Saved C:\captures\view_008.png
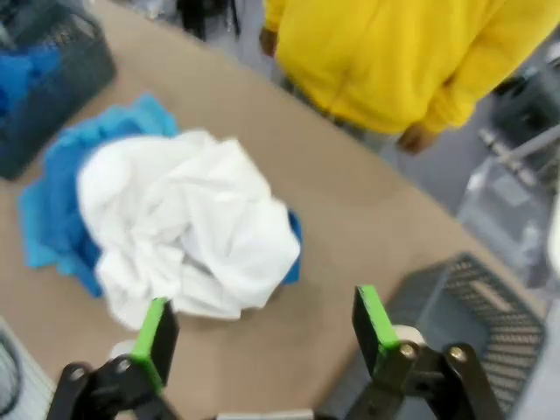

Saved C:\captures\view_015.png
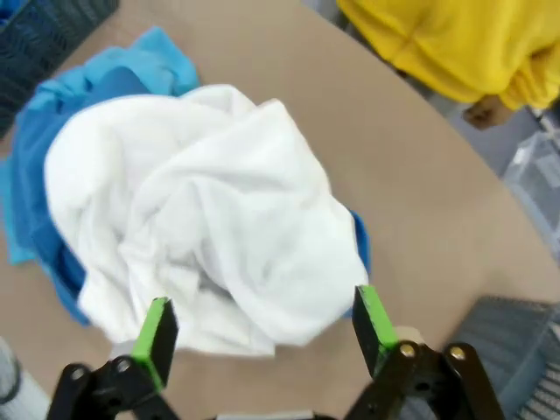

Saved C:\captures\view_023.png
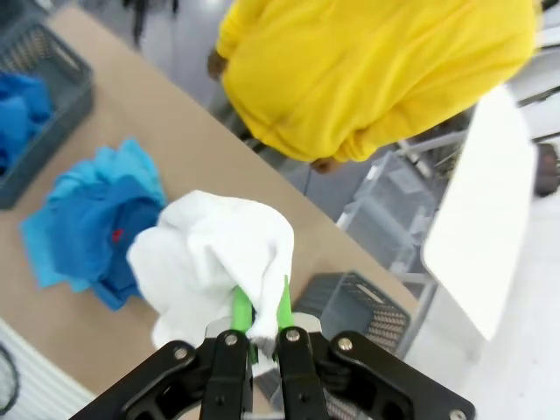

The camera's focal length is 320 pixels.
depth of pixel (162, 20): 1471 millimetres
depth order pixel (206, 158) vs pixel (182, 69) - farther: pixel (182, 69)
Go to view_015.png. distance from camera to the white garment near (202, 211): 209 millimetres
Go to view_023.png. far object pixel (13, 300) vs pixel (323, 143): pixel (323, 143)
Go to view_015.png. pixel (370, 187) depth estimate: 315 millimetres
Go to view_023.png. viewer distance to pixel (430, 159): 2152 millimetres
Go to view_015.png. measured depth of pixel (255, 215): 213 millimetres
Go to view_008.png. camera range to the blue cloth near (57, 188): 314 millimetres
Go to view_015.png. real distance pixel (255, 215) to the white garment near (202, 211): 36 millimetres
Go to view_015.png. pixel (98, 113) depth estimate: 190 millimetres
